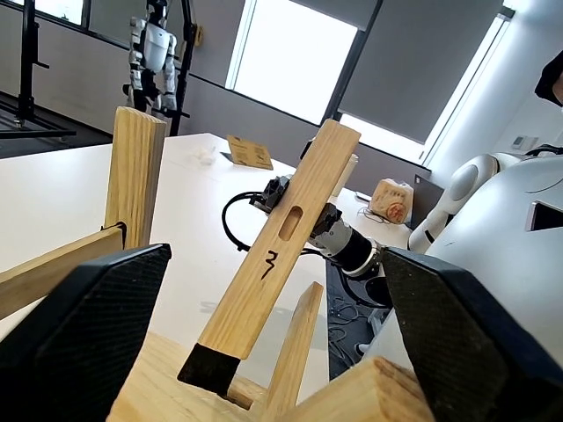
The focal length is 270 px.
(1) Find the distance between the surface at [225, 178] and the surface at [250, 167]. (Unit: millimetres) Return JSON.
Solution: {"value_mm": 252}
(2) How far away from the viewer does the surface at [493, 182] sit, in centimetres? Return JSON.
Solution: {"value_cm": 20.3}
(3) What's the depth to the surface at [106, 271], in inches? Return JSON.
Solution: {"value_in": 2.6}
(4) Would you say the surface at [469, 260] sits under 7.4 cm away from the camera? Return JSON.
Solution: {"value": false}
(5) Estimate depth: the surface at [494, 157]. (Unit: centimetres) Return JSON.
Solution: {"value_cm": 28.2}
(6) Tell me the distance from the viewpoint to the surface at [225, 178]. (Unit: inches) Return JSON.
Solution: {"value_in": 35.5}
